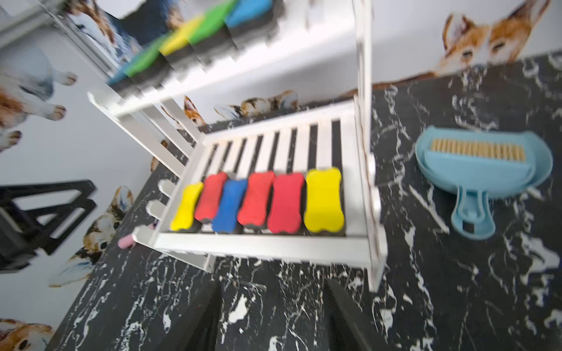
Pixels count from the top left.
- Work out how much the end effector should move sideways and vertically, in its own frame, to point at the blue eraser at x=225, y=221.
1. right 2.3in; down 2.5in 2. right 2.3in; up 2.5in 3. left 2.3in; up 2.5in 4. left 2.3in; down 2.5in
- 4. left 2.3in; down 2.5in
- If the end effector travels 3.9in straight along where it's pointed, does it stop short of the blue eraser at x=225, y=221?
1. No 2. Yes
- 2. Yes
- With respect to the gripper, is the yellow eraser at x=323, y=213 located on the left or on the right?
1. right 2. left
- 1. right
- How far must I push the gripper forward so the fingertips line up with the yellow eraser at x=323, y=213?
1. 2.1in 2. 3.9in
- 2. 3.9in
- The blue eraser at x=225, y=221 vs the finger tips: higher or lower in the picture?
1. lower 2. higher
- 2. higher
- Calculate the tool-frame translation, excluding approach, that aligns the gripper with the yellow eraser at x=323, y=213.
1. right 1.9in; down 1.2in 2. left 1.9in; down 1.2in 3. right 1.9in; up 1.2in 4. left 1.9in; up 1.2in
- 1. right 1.9in; down 1.2in
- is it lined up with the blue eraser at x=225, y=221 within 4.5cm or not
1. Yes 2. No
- 2. No
